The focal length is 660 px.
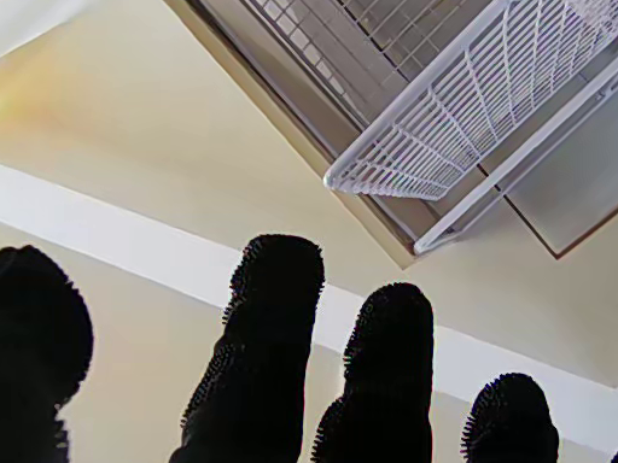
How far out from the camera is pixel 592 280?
50.3cm

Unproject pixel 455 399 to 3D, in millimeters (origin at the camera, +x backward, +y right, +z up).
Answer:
(-521, 119, -137)

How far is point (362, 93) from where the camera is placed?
570mm

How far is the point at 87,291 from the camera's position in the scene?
617 millimetres

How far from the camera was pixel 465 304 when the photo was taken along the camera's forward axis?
1.727 feet

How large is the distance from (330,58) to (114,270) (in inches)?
10.67

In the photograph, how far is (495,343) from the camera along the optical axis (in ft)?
1.70

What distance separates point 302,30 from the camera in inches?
23.38

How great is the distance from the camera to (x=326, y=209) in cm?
57.1

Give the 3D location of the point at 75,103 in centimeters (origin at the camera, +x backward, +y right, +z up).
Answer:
(-65.4, -22.1, 12.0)

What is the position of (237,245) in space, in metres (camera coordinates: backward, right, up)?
(-0.586, -0.062, -0.013)

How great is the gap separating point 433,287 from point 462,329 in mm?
42

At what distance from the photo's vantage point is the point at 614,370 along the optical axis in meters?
0.49

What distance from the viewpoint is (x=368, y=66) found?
572 mm
